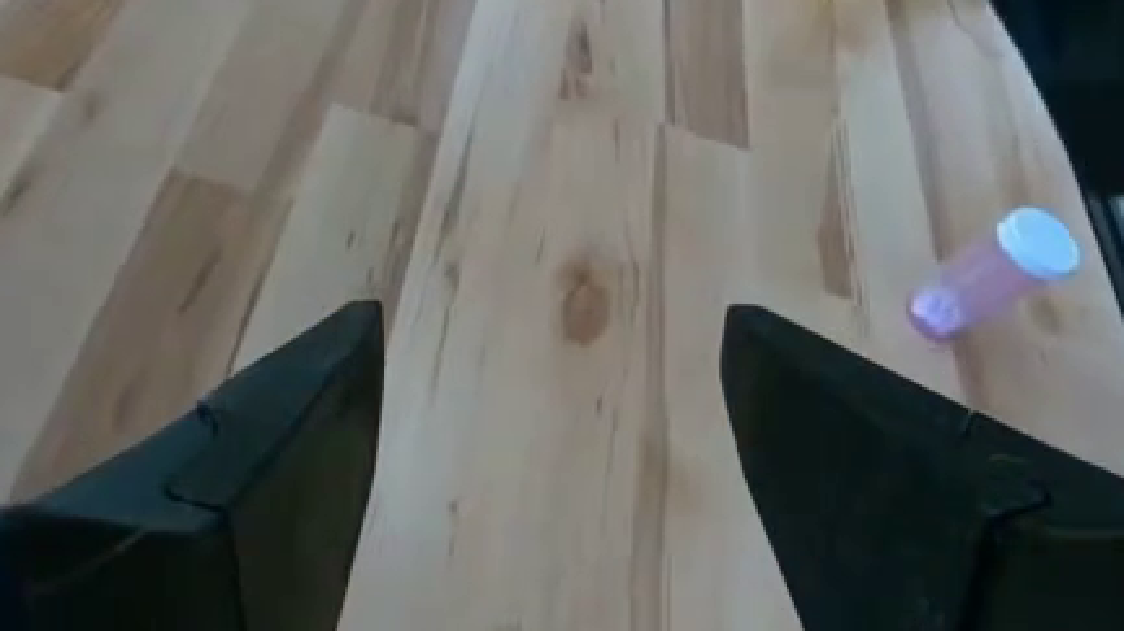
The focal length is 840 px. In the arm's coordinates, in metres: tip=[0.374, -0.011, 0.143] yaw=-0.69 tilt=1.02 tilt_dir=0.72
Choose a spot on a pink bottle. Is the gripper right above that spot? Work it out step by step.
Pink bottle: at (995, 276)
Where the gripper would land: (382, 608)
Offset right in the image ≈ 0.212 m
Offset up in the image ≈ 0.114 m
Image right, in the arm's axes = (cos(yaw), sin(yaw)) = (cos(-0.69), sin(-0.69)) = (0.771, -0.637)
Image up, in the arm's axes = (-sin(yaw), cos(yaw)) = (0.637, 0.771)
Move = offset right × image right + offset up × image up = 0.212 × (0.771, -0.637) + 0.114 × (0.637, 0.771) = (0.236, -0.047) m
Goal = tip + move = (0.374, -0.011) + (0.236, -0.047) = (0.610, -0.058) m
Length of the move = √(0.236² + (-0.047)²) = 0.241 m
Lined up (within 0.02 m)? 0.241 ≥ 0.02, so no
